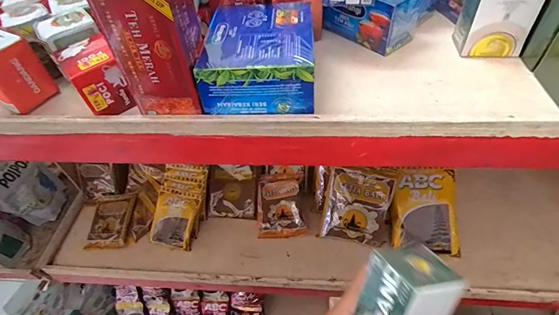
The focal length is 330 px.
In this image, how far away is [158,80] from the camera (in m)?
0.301

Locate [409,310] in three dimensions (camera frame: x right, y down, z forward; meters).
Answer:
(0.100, 0.117, 0.254)

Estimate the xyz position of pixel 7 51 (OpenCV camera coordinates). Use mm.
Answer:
(-278, -109, 329)

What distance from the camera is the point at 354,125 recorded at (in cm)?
31.0

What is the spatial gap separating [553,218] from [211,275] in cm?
68.1

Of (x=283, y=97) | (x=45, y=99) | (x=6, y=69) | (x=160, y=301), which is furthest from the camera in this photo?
(x=160, y=301)

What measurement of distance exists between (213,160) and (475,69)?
306mm

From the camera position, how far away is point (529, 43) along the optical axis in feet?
1.181

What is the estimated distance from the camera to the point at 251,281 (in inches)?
24.57

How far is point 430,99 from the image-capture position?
0.333m

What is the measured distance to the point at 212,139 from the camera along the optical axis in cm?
34.1

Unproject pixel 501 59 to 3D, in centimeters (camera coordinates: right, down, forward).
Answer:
(24.8, -10.9, 37.0)

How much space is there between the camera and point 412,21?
0.385 meters

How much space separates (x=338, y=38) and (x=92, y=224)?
66.6 centimetres

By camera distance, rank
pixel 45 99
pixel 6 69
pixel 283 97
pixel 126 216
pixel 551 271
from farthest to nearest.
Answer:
pixel 126 216 > pixel 551 271 > pixel 45 99 > pixel 6 69 > pixel 283 97

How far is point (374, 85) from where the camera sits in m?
0.353

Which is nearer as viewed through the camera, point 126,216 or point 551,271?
point 551,271

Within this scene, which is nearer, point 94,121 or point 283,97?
point 283,97

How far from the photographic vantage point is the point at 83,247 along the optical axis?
0.710 m

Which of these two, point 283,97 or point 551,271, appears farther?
point 551,271

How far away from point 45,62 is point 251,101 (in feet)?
0.935

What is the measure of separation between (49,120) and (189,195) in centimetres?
37.9

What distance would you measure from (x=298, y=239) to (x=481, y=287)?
0.337m
